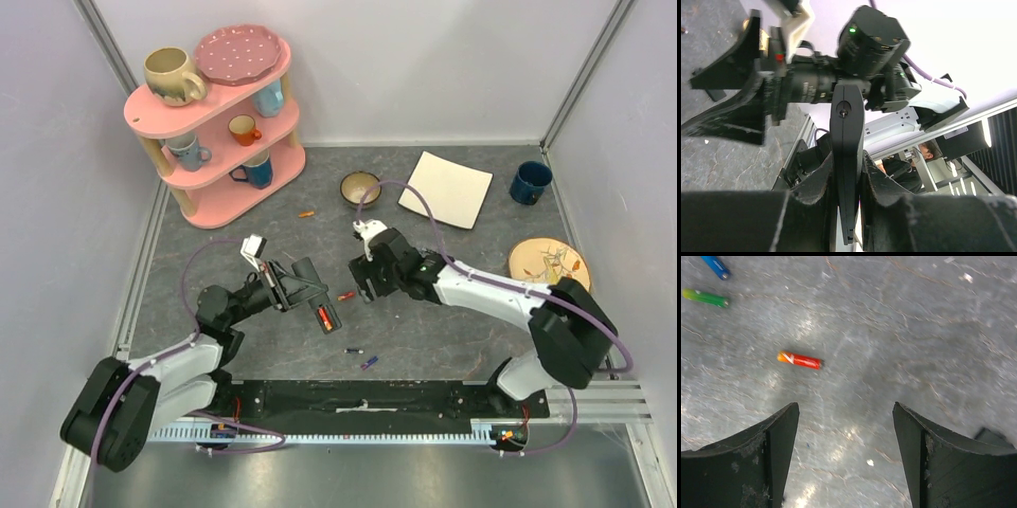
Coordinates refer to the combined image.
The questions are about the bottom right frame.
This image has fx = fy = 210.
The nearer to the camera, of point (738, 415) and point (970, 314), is point (970, 314).
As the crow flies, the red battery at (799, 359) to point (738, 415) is 10 cm.
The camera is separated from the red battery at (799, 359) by 20 cm.
